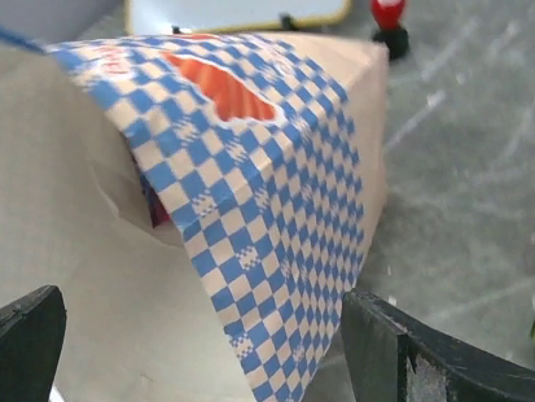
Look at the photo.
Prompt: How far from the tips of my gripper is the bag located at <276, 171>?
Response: About 14.6 centimeters straight-line.

